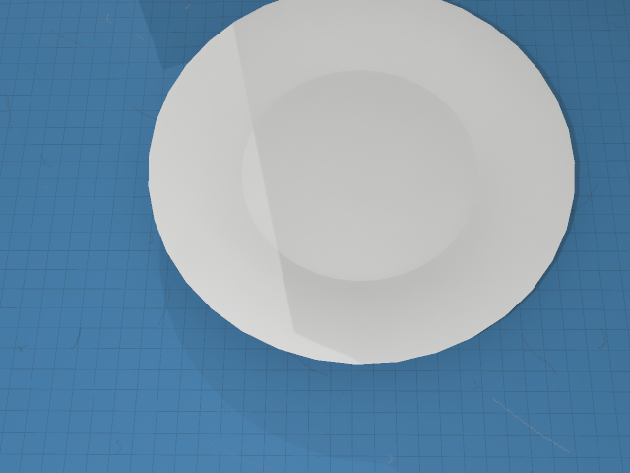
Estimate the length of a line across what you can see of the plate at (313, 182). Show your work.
Actual size ~ 20.2 cm
Edges: (149, 182), (573, 182)
Size in the image = 573 - 149 = 424 px
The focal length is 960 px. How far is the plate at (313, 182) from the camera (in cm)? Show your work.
Distance from the camera = focal length * actual size / size in the image = 960 * 20.2 / 424 = 45.7 cm
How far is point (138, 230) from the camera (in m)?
0.471
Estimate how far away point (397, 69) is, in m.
0.499
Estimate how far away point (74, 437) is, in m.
0.431
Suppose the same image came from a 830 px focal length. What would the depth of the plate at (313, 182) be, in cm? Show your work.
Distance from the camera = focal length * actual size / size in the image = 830 * 20.2 / 424 = 39.5 cm
